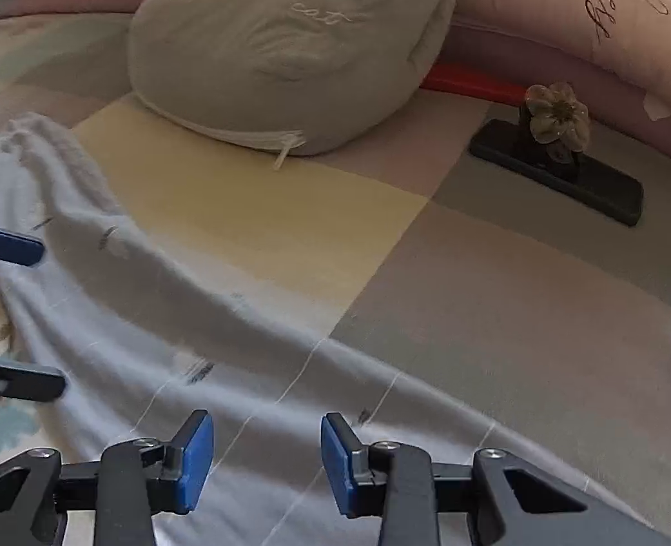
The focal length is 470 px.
### As seen in the photo, which lies farther from the camera: the spot at pixel (106,5) or the spot at pixel (605,188)?
spot at pixel (106,5)

### Depth of the spot at pixel (278,280) from the viewer in mm? Just the number.
288

### Any idea how far the spot at pixel (605,188) is from the spot at pixel (273,164) in mm? Just the number.
277

### Estimate depth: the spot at pixel (39,153). (in mm) Just the number.
383

### What is the depth value of the spot at pixel (267,421) in mm? Just the number.
224

### Which one is less deep in the scene, the spot at pixel (363,401) or the spot at pixel (273,164)?
spot at pixel (363,401)

